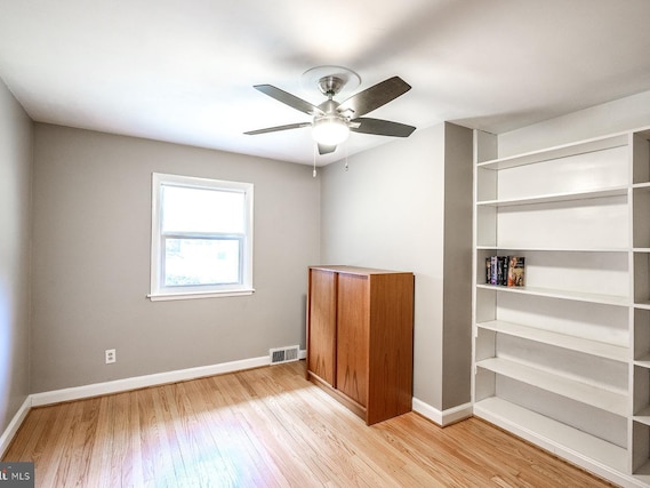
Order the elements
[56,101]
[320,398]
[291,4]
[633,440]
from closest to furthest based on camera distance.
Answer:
[291,4]
[633,440]
[56,101]
[320,398]

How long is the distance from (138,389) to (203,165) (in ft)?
7.56

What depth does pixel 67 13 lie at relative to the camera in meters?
1.40

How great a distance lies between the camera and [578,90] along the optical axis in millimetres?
2053

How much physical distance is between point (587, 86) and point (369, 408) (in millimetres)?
2651

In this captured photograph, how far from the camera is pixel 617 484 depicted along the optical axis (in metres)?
1.97

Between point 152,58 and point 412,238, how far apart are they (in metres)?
2.26

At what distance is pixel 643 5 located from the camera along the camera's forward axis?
133 cm

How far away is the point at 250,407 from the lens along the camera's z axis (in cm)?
281

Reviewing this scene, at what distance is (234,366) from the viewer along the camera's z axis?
3.57 m

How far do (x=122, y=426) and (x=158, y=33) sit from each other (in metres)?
2.68

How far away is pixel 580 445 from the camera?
7.22 ft

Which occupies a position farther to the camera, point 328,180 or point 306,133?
point 328,180

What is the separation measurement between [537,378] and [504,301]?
25.4 inches

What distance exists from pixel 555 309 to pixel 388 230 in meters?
1.45

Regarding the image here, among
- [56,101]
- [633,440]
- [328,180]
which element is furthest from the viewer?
[328,180]

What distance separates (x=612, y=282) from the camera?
2.22 metres

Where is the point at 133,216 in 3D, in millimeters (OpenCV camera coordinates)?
(-1843, -263, 3092)

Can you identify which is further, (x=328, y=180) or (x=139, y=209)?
(x=328, y=180)

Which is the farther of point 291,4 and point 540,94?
point 540,94

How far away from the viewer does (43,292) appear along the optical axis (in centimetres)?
274

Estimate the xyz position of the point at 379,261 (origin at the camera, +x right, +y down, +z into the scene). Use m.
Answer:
(0.55, 0.17, 3.25)

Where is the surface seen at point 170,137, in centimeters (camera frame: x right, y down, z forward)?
(-148, -102, 309)
